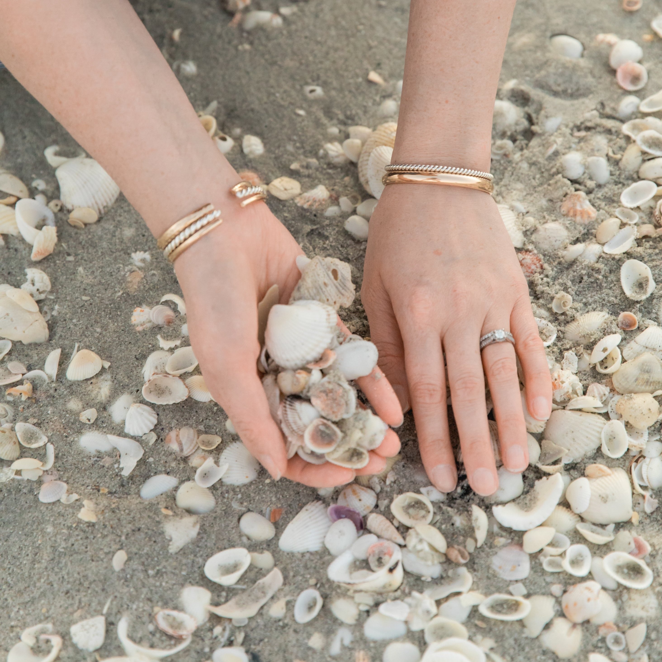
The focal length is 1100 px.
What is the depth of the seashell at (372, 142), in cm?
65.0
